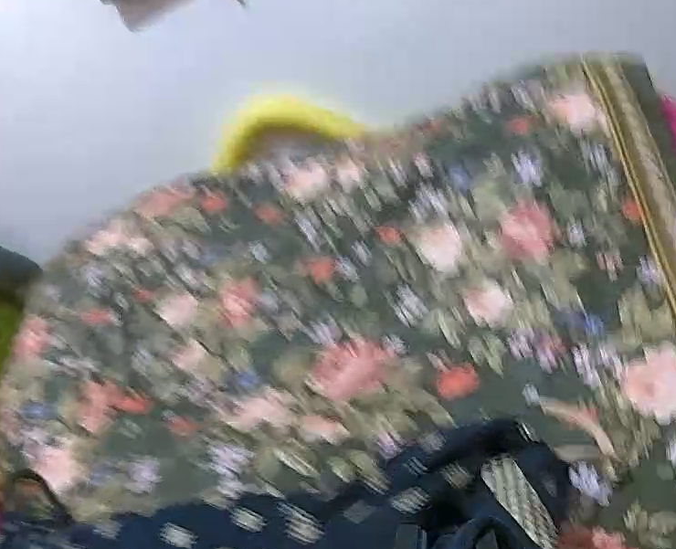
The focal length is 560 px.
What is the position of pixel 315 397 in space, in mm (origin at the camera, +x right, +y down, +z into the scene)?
(-16, 85, 385)

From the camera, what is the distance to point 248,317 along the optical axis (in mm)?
502

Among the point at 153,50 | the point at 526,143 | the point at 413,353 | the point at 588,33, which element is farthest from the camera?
the point at 153,50

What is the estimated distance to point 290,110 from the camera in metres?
1.286

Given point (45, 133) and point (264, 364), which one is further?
point (45, 133)

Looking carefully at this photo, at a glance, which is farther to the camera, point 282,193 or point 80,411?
point 282,193

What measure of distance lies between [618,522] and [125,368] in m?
0.444

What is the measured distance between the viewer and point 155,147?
138.3cm

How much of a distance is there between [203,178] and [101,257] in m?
0.154

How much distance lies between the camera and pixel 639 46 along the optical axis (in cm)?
108.5

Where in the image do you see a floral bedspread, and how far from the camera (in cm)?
(452, 312), 41.8 cm

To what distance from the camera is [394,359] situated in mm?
402

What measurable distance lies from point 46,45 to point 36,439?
1145 millimetres

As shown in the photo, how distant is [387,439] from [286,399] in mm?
99

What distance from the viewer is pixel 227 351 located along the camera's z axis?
1.576 ft

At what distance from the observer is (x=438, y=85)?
123.1 cm

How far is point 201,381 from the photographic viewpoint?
0.459 metres

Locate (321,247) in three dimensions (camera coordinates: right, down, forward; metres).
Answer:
(-0.016, -0.025, 0.513)
